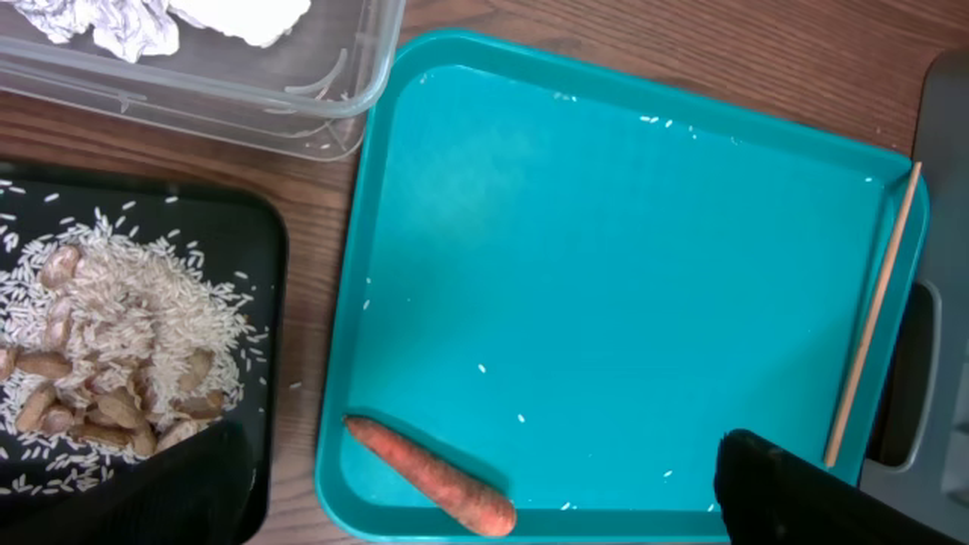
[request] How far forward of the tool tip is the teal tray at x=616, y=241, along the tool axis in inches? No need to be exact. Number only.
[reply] 9
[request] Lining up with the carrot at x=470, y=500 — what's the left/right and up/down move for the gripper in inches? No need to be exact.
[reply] left by 0; down by 7
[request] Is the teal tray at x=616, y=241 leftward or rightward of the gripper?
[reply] right
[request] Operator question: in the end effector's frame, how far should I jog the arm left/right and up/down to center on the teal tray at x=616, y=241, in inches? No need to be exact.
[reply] right by 3; down by 2
